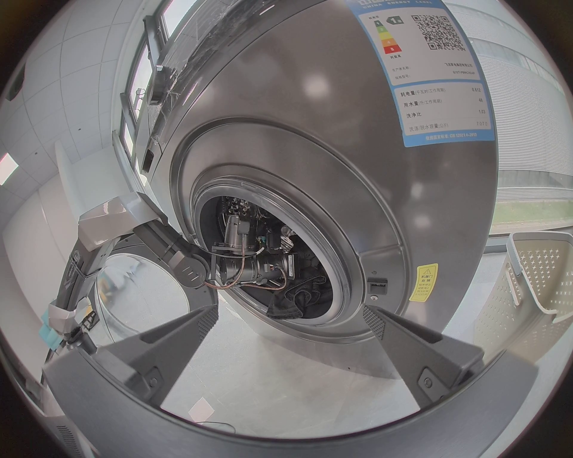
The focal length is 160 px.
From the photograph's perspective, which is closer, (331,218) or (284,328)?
(331,218)

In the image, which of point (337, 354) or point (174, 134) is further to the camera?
point (337, 354)

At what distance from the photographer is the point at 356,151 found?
8.9 centimetres

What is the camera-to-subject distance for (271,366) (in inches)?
18.11

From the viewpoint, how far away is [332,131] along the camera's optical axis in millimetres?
90

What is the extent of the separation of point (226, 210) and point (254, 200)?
0.500ft

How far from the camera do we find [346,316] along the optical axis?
20.5 cm

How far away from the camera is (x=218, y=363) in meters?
0.512

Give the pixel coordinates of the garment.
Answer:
[292, 298]

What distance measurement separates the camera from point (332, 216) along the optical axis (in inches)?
5.27

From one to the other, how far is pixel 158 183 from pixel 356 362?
2.085 feet

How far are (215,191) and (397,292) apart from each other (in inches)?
9.67

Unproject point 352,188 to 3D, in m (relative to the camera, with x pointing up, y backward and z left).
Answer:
(0.030, -0.108, -0.048)

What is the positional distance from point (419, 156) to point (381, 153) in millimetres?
24

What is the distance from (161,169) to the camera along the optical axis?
23.5 centimetres

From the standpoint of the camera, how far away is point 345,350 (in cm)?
27.2

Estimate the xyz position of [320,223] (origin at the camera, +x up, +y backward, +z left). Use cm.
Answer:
(0.6, -14.4, -3.2)

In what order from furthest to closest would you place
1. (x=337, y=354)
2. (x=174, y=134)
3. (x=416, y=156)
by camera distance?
(x=337, y=354), (x=174, y=134), (x=416, y=156)
